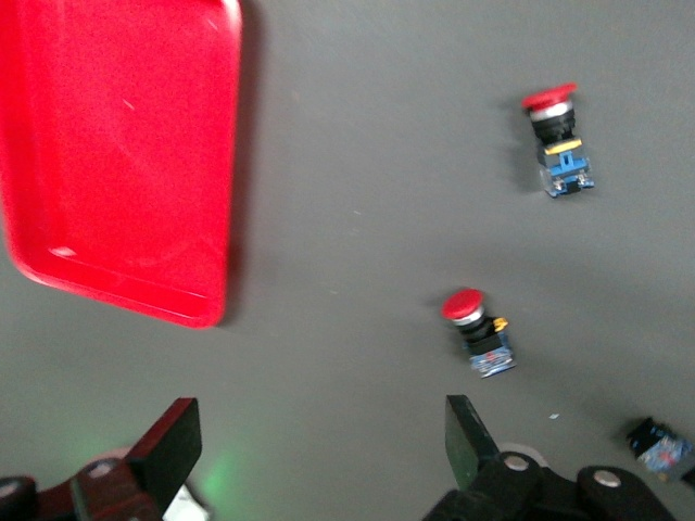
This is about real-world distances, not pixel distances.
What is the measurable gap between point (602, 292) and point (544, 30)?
217 mm

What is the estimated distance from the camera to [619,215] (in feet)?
1.113

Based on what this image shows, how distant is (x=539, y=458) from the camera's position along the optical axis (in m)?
0.428

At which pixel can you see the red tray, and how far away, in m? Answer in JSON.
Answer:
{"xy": [119, 153], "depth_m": 0.425}

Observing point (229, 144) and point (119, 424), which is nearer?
point (229, 144)

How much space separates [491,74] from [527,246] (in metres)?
0.145

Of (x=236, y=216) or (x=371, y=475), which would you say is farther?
(x=371, y=475)

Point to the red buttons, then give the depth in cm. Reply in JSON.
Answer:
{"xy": [476, 331], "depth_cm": 36.9}

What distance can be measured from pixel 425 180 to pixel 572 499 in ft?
0.976

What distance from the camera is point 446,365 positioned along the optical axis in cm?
41.9

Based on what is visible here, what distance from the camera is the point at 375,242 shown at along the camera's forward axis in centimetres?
39.5

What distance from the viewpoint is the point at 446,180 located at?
0.362 meters

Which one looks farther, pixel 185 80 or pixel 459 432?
pixel 185 80

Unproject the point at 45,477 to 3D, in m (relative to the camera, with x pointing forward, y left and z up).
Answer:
(0.645, 0.472, -0.327)

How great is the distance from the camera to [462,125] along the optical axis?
0.344m

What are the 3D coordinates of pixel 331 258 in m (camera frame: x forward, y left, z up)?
(0.411, 0.019, 0.006)

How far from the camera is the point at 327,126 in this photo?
36.9cm

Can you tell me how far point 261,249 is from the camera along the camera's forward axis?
424 millimetres

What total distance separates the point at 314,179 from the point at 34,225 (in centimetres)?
33.7
